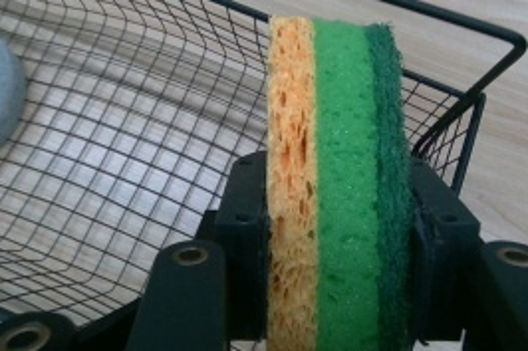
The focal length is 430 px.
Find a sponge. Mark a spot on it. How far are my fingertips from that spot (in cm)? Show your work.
Where the fingertips would meet: pixel (323, 183), depth ≈ 11.2 cm
Sponge: pixel (338, 157), depth ≈ 7.9 cm
Forward = object depth - fingertip depth = 7.9 - 11.2 = -3.3 cm
Right of the fingertips ≈ 0.0 cm
Down from the fingertips ≈ -0.7 cm
Straight-line distance = √(forward² + right² + down²) = √((-3.3)² + 0.0² + (-0.7)²) = 3.4 cm
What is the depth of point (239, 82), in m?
0.255
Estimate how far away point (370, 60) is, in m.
0.086
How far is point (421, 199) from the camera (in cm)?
8.4
